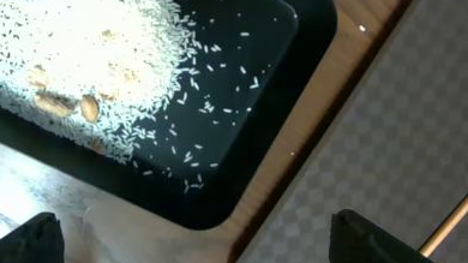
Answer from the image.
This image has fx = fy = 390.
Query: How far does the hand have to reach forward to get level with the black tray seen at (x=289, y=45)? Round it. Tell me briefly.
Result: About 22 centimeters.
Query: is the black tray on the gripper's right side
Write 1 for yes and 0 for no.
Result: 1
